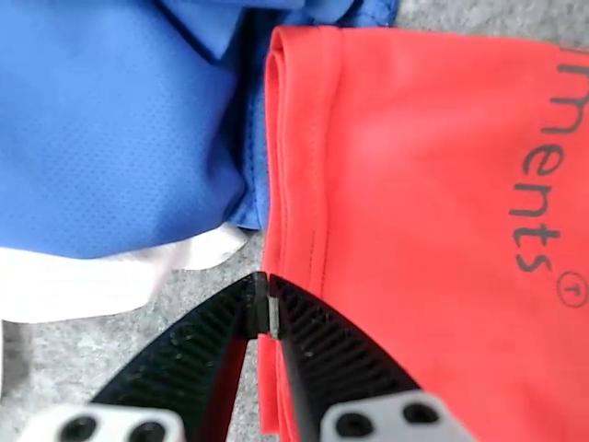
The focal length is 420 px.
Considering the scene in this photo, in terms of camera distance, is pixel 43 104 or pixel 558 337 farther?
pixel 558 337

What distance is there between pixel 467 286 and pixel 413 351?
1.10 inches

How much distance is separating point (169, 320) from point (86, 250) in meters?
0.063

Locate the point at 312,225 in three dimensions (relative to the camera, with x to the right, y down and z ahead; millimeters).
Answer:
(9, 3, 126)

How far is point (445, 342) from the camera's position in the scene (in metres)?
0.141

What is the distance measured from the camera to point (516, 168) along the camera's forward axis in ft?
0.449

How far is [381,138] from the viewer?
0.418 ft

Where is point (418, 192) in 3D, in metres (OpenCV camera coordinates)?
(0.043, -0.007, 0.133)

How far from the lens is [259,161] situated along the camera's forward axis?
0.118m

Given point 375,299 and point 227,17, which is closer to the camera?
point 227,17

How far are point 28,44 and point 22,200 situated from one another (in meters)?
0.033

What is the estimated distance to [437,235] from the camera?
0.137 meters

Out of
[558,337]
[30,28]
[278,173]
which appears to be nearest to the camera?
[30,28]

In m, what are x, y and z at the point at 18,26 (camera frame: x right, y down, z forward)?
(-0.055, -0.039, 0.087)

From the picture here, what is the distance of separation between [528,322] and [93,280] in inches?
5.47

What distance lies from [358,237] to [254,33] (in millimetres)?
68

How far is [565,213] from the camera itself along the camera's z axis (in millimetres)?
140

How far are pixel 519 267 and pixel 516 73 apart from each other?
6.3 cm

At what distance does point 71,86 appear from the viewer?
0.297 feet

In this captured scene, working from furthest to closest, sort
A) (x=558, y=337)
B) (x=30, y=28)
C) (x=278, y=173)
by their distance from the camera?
1. (x=558, y=337)
2. (x=278, y=173)
3. (x=30, y=28)

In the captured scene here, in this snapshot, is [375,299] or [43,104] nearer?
[43,104]

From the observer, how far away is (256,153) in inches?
4.65

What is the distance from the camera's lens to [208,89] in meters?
0.098
